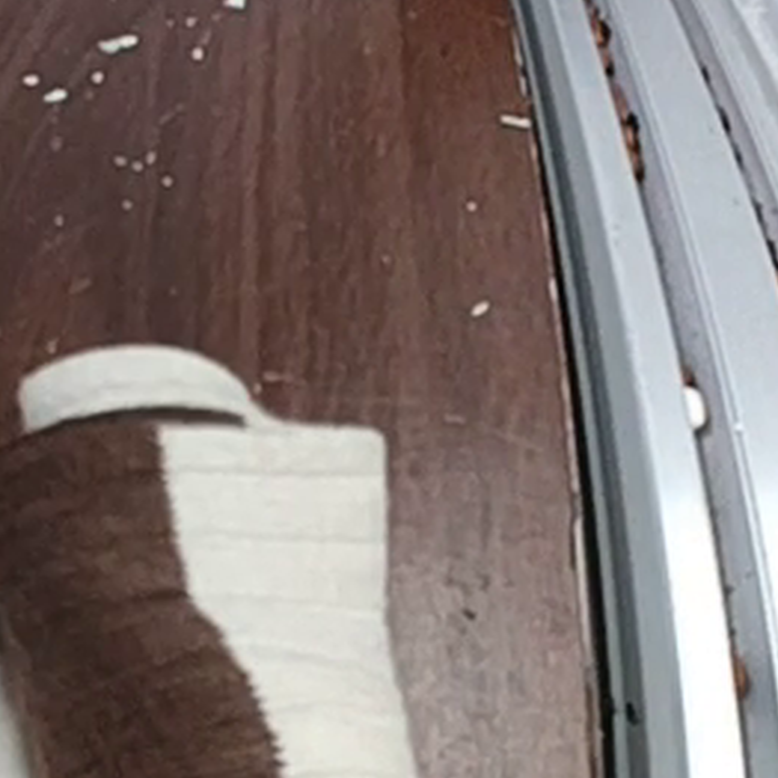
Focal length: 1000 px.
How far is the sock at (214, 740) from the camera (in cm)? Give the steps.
True span ≈ 3.7 cm
Opposite edges: (35, 758), (404, 722)
Span in pixels = √((404 − 35)² + (758 − 722)²) = 371 px
Depth = focal length × true span ÷ span in pixels = 1000 × 3.7 ÷ 371 = 10.0 cm
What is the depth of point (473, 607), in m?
0.135
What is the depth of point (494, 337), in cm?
16.4
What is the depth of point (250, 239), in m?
0.169
